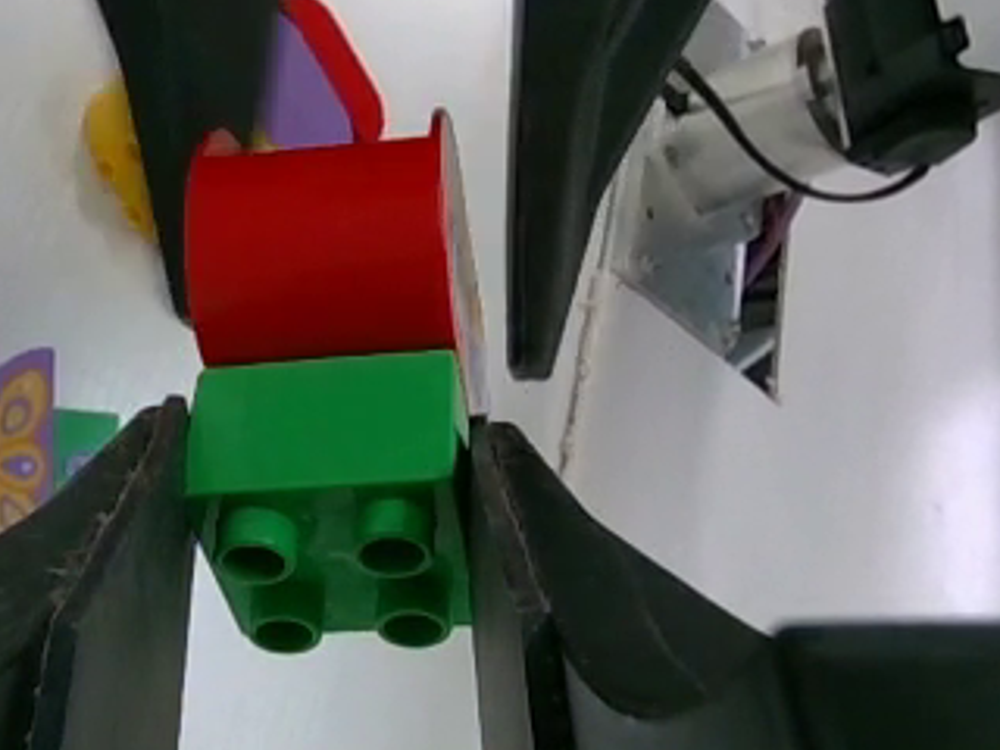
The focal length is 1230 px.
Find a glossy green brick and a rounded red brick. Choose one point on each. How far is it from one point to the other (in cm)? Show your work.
Glossy green brick: pixel (323, 429), depth ≈ 14.0 cm
Rounded red brick: pixel (320, 257), depth ≈ 14.9 cm
Difference across the image ≈ 2.0 cm
Depth difference = 14.9 − 14.0 = 0.9 cm
Total distance = √(difference across the image² + depth difference²) = √(2.0² + 0.9²) = 2.2 cm
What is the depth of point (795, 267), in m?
0.645
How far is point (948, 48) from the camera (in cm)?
46.1
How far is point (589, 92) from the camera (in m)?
0.149
